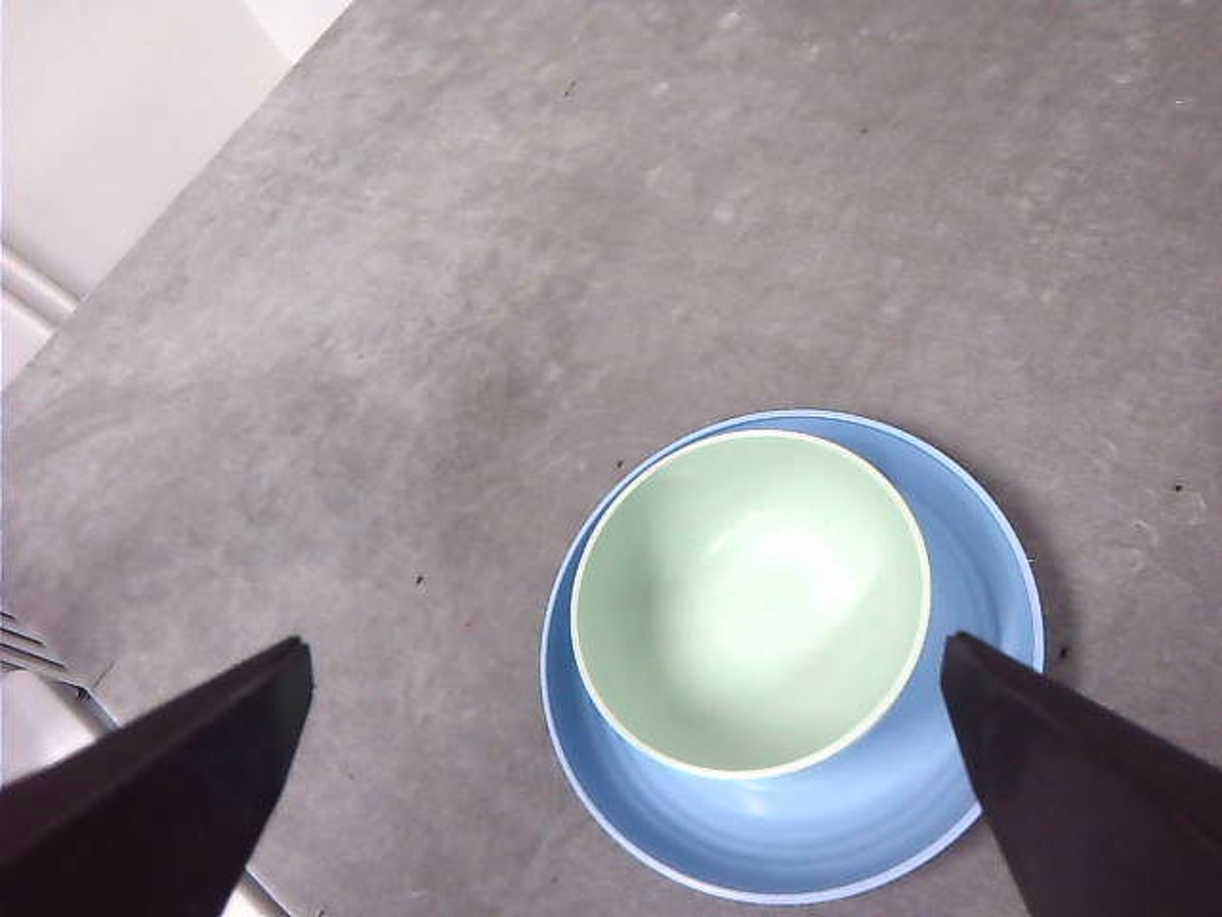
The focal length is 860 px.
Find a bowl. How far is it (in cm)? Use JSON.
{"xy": [749, 600], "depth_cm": 37.3}
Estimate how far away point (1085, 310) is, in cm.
38.7
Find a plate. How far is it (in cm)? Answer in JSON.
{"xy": [898, 820], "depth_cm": 31.0}
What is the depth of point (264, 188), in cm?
70.8
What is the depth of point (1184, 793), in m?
0.08
